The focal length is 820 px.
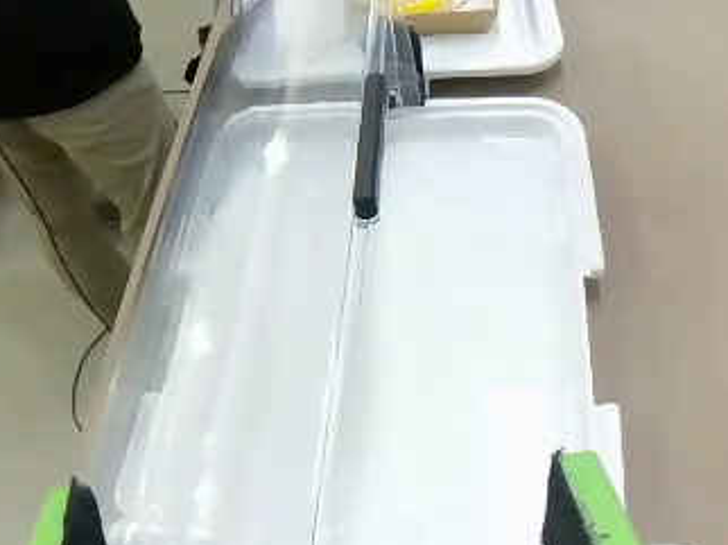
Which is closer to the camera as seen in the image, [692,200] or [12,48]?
[692,200]

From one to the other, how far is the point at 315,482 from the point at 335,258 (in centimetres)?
10.2

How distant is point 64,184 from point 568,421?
848 millimetres

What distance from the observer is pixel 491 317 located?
55.0 cm

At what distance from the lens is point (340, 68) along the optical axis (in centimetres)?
44.5

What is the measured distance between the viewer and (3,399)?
1.61 m

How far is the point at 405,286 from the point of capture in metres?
0.58

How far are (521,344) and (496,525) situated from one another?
0.13 m

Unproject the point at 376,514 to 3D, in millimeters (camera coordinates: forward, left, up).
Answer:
(475, -10, -144)

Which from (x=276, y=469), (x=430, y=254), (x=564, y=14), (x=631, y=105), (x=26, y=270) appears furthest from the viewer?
(x=26, y=270)

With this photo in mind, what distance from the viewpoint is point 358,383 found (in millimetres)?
533

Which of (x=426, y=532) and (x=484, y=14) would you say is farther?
(x=484, y=14)

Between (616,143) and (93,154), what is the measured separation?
0.63m

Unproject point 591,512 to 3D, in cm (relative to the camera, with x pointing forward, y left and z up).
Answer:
(11.9, -3.5, -3.6)

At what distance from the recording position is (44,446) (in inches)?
60.25

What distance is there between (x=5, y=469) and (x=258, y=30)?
51.74 inches

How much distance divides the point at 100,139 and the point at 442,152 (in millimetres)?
490

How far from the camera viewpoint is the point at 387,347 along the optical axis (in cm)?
54.7

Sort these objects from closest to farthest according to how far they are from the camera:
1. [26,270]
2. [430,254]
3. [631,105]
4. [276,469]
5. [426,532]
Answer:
[276,469]
[426,532]
[430,254]
[631,105]
[26,270]

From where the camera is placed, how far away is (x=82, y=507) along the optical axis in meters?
0.12

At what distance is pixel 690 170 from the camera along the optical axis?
62.0 centimetres

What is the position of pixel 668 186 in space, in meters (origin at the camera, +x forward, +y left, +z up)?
(0.613, -0.240, 0.065)

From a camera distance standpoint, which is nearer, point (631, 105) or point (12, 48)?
point (631, 105)
